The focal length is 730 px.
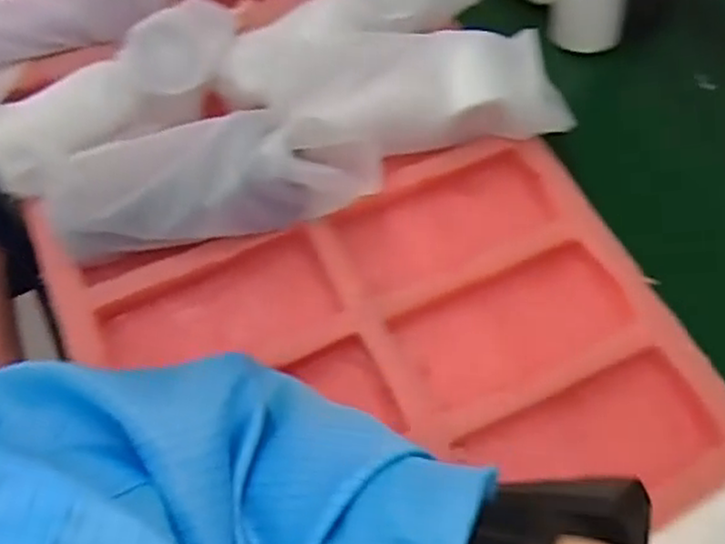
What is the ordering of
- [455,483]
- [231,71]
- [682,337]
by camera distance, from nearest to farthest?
[455,483], [682,337], [231,71]

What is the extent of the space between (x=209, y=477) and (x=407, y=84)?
293 mm

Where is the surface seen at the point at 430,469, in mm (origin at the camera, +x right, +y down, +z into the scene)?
(25, 73, 268)

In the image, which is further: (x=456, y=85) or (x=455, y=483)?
(x=456, y=85)

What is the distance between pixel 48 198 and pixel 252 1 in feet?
0.730

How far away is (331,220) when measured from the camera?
1.520 ft

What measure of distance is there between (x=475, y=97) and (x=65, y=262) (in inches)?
10.78

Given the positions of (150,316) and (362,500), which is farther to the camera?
(150,316)

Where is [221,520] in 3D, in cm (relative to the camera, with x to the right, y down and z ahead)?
(-5.0, 8.8, 25.9)

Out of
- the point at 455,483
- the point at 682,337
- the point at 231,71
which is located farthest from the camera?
the point at 231,71

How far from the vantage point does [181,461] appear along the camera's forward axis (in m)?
0.262

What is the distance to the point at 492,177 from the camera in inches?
18.83

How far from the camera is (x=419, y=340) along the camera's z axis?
0.429 metres

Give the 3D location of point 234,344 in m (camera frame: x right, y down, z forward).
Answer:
(-0.077, 0.044, 0.443)

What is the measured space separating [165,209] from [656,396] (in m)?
0.306

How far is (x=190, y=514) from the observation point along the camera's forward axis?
0.253m

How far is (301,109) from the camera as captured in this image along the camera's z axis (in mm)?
456

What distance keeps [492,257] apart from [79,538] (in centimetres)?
31.8

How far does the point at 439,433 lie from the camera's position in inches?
15.87

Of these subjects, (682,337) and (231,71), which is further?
(231,71)

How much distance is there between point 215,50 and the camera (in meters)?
0.483

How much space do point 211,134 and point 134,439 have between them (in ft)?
0.734

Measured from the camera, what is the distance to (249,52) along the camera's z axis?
479mm
